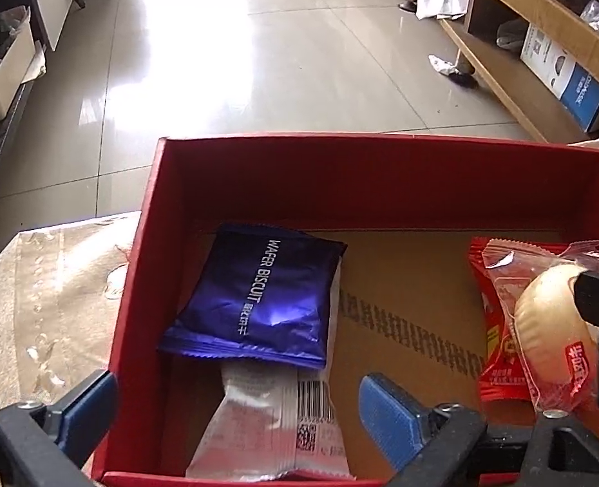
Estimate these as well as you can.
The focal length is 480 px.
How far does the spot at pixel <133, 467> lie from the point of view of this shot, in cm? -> Somewhere near 16.9cm.
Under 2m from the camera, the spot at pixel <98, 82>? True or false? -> True
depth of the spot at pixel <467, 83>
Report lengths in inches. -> Approximately 37.8in.
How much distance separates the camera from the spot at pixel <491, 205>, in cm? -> About 28.9cm.
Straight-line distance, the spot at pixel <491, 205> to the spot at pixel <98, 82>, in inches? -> Just about 35.9in.
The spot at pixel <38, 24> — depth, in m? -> It's about 0.772m away.
